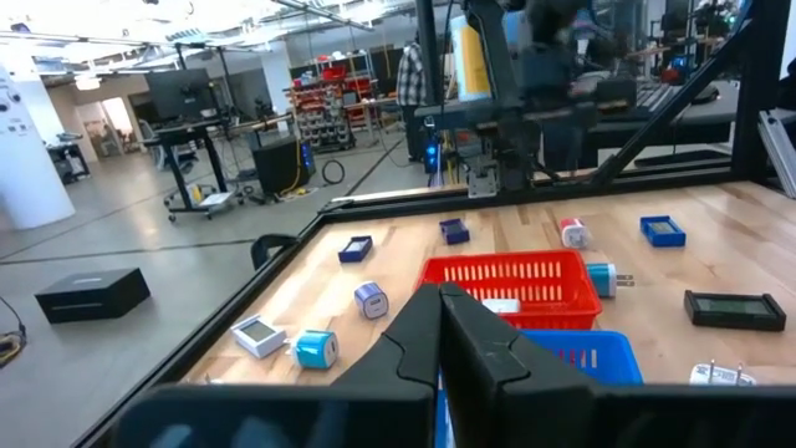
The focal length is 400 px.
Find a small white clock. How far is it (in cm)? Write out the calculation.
Pixel: (261, 337)
Edge pixels: (247, 348), (266, 324)
Size in the image = √((266 − 247)² + (348 − 324)²) = 31 px
Physical size ≈ 3.4 cm
Depth = focal length × physical size / size in the image = 400 × 3.4 / 31 = 43.9 cm
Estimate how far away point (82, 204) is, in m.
5.013
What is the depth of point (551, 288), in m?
0.404
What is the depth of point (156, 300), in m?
2.527
